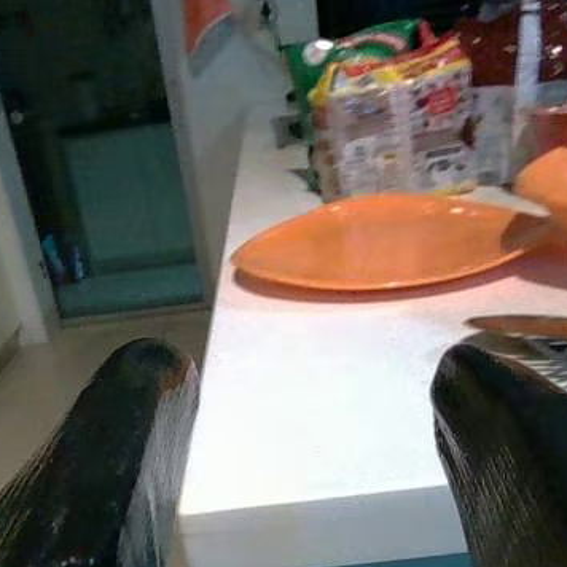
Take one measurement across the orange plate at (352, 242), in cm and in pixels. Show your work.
Actual size ≈ 20.9 cm
Opposite edges: (247, 242), (537, 242)
Size in the image = 537 − 247 = 290 px
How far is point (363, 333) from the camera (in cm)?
36.5
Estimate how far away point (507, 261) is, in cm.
43.3
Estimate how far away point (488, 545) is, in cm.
8.4
